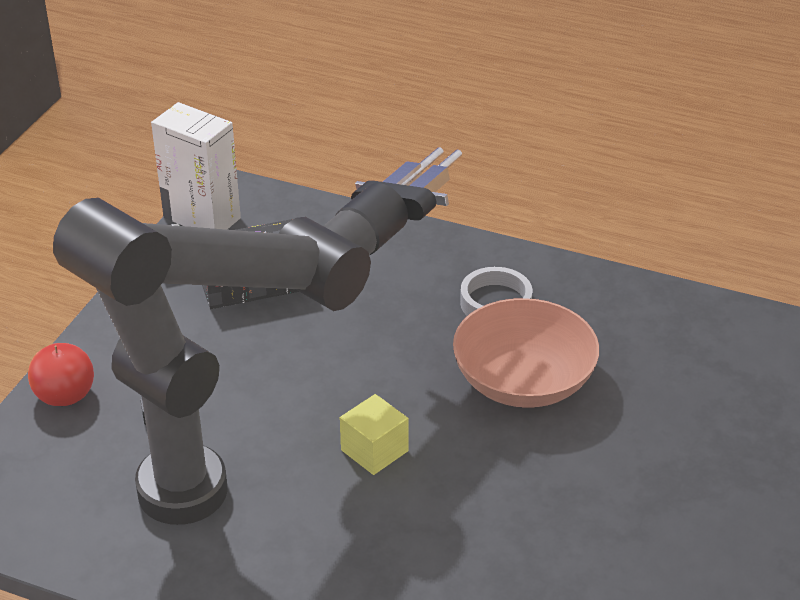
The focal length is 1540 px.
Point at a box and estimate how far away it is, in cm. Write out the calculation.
Location: (196, 168)
Endpoints: (157, 170), (235, 163)
Apparent span = √((235 - 157)² + (170 - 163)²) = 78 px
Real span ≈ 10.9 cm
Depth = focal length · real span / apparent span = 1540 · 10.9 / 78 = 215.2 cm
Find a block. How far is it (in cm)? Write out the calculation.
Location: (374, 434)
Endpoints: (345, 453), (402, 414)
Apparent span = √((402 - 345)² + (453 - 414)²) = 69 px
Real span ≈ 8.5 cm
Depth = focal length · real span / apparent span = 1540 · 8.5 / 69 = 189.7 cm
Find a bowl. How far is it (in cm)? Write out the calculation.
Location: (525, 351)
Endpoints: (454, 353), (598, 353)
Apparent span = 598 - 454 = 144 px
Real span ≈ 17.6 cm
Depth = focal length · real span / apparent span = 1540 · 17.6 / 144 = 188.2 cm
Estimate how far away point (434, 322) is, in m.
2.005
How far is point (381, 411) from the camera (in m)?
1.799
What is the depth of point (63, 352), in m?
1.856
